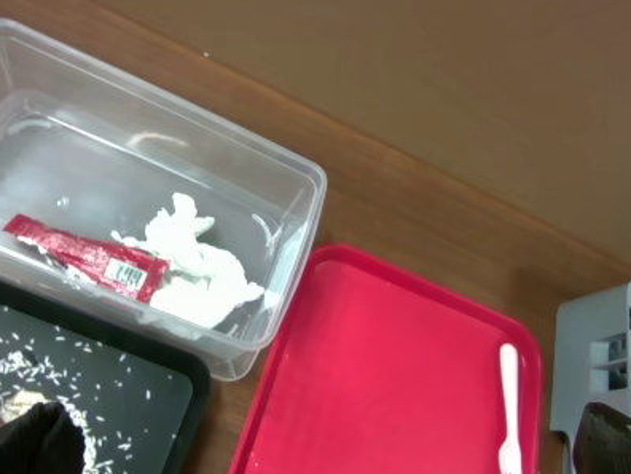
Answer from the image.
(1) what is distance of the spot at (571,232) to the camera
Solution: 69.7 cm.
(2) depth check: the spot at (69,29) vs the spot at (322,187), which is farther
Solution: The spot at (69,29).
(3) What's the depth of the spot at (64,83) in this frame?
Solution: 48.3 cm.
(4) Estimate the distance that separates the spot at (222,43) and the spot at (322,187).
Solution: 25.3 cm.
(5) How far does the spot at (558,146) lie from the point of view of this shot?
Solution: 59.0 cm.
(6) What is the depth value of the spot at (86,182)?
Solution: 50.4 cm.
(7) What's the depth of the spot at (222,43) in this frame?
Solution: 60.3 cm.
